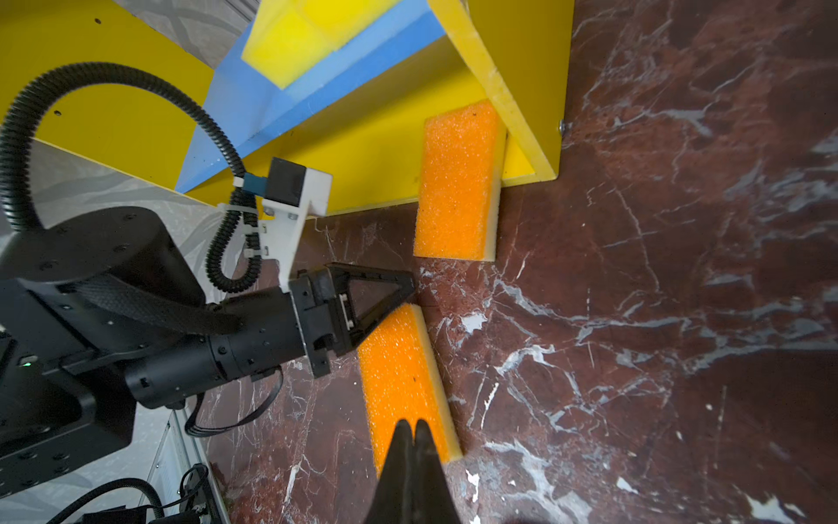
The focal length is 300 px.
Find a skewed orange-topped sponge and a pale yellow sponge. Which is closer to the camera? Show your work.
Skewed orange-topped sponge: at (467, 133), depth ≈ 23.7 cm
Pale yellow sponge: at (301, 29), depth ≈ 17.0 cm
Depths: 17.0 < 23.7
Closer: pale yellow sponge
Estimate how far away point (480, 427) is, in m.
0.207
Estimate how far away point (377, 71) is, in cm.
15.5
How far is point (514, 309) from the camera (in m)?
0.213
